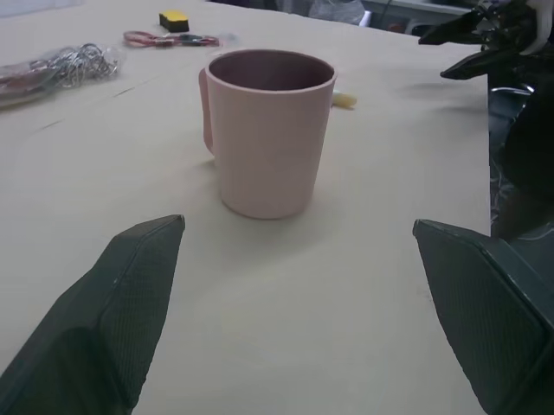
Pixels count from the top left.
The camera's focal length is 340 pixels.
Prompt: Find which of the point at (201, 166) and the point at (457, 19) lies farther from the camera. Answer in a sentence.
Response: In terms of distance to the camera, between the point at (201, 166) and the point at (457, 19) the larger belongs to the point at (457, 19).

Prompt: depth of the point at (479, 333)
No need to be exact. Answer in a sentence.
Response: In camera coordinates, the point at (479, 333) has a depth of 0.07 m.

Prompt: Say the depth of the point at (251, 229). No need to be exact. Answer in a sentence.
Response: Measured from the camera, the point at (251, 229) is 0.23 m away.

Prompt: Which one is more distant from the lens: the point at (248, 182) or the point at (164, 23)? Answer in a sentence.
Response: Between the point at (248, 182) and the point at (164, 23), the object deeper in the scene is the point at (164, 23).

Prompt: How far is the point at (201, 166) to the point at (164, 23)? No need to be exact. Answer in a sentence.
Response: The real-world distance between the point at (201, 166) and the point at (164, 23) is approximately 0.46 m.

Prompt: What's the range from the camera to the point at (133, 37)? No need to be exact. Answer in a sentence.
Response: The range from the camera to the point at (133, 37) is 0.53 m.

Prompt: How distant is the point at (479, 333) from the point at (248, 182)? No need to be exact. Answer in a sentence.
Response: The point at (479, 333) lies at a distance from the point at (248, 182) of about 0.17 m.

